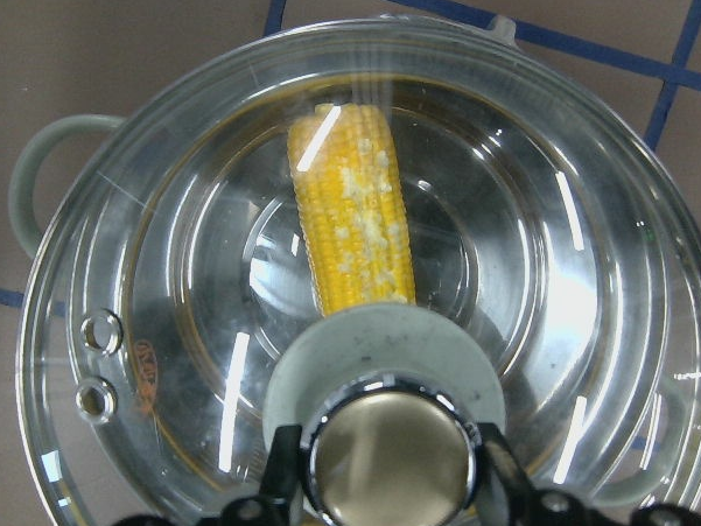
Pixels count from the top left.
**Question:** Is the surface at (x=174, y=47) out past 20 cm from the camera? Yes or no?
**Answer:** yes

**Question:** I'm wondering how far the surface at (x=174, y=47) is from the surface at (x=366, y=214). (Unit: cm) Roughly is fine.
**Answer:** 17 cm or so.

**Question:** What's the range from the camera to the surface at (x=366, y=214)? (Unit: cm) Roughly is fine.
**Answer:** Around 25 cm.

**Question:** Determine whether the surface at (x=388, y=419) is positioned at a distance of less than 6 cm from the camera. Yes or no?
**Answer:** no

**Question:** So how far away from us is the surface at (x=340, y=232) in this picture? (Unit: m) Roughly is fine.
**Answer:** 0.25 m from the camera.

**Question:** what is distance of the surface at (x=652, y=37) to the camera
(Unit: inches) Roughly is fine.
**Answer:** It's 13 in away.

